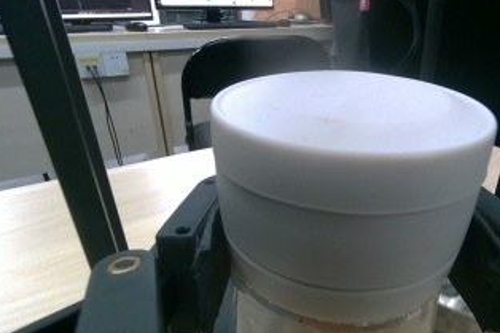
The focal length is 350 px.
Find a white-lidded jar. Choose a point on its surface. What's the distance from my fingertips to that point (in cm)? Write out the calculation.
Where the fingertips would meet: pixel (330, 197), depth ~ 11.4 cm
White-lidded jar: pixel (354, 198), depth ~ 5.5 cm
Ahead = object depth - fingertip depth = 5.5 - 11.4 = -5.9 cm
Right of the fingertips ~ -0.1 cm
Down from the fingertips ~ -0.4 cm
Total distance = sqrt(ahead**2 + right**2 + down**2) = sqrt((-5.9)**2 + (-0.1)**2 + (-0.4)**2) = 5.9 cm
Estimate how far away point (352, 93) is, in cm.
8.0
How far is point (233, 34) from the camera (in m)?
1.61
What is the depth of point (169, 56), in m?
1.50
